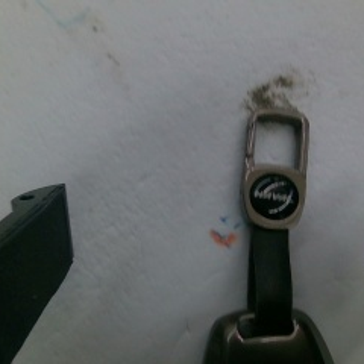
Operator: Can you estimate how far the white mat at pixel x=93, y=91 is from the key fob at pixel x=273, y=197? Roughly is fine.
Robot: Somewhere around 79 mm.
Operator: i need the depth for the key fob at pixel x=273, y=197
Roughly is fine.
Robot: I'd estimate 110 mm.
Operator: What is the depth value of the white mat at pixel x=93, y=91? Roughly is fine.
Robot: Estimated at 129 mm.
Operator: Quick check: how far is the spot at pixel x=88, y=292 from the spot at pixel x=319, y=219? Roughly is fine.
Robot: Around 85 mm, point to point.
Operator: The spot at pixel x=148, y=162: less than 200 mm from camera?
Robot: Yes
